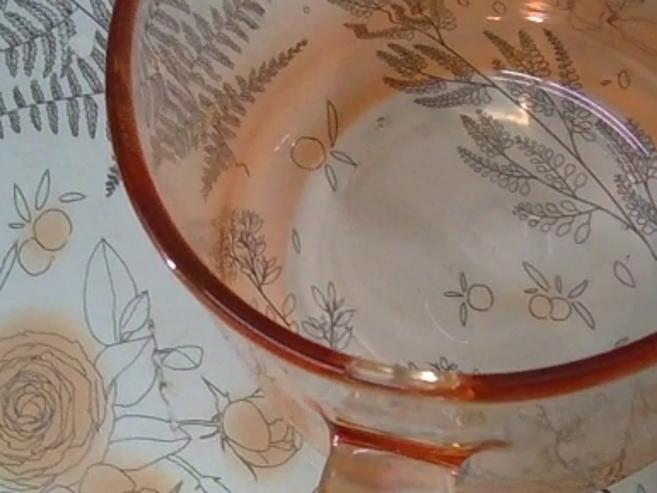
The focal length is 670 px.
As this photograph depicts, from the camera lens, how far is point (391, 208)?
0.154 metres

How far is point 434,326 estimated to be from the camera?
148 millimetres

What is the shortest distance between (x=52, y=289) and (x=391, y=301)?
0.274ft

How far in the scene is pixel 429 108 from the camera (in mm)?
158

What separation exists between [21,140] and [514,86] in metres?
0.124

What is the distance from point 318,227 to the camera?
0.513 ft

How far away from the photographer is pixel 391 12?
0.163 m

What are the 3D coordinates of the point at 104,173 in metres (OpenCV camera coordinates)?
(-0.056, -0.018, 0.168)

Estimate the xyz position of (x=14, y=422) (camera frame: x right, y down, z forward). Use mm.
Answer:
(-76, 42, 160)

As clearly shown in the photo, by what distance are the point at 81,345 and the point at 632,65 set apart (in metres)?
0.144

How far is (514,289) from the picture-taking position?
0.480 ft

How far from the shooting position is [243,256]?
15.6 centimetres

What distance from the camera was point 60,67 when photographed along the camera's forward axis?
0.176 meters

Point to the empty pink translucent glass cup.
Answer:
(509, 215)

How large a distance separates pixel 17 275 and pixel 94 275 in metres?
0.021
